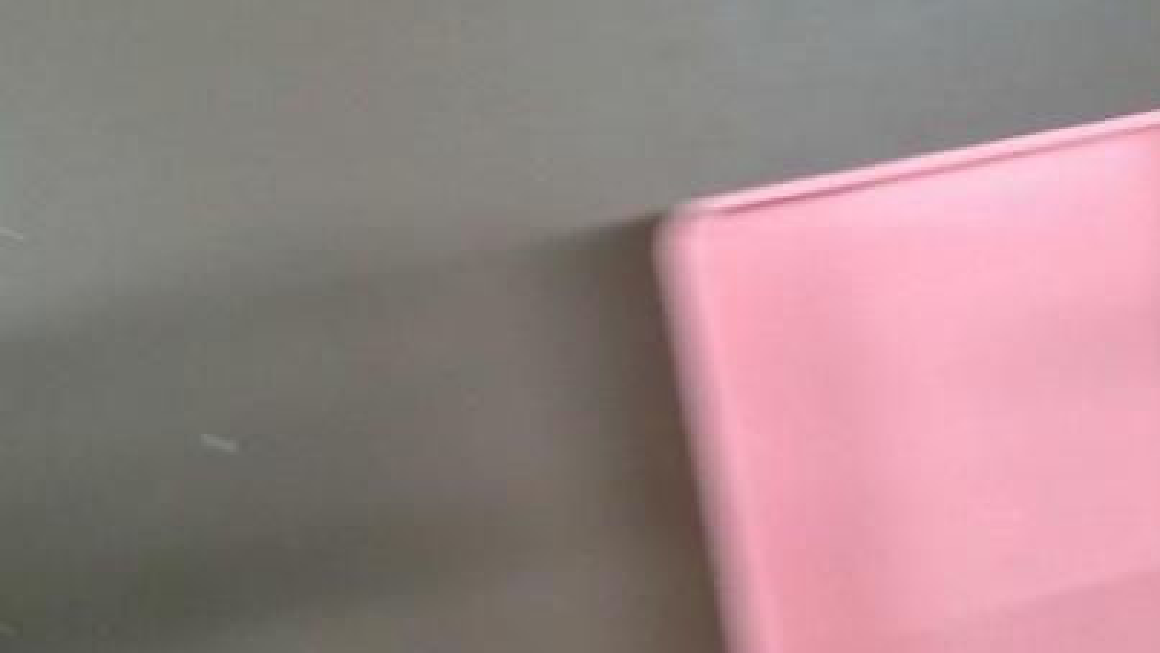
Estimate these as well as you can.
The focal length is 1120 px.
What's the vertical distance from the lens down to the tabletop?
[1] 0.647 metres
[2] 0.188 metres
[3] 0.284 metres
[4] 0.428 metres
[4] 0.428 metres
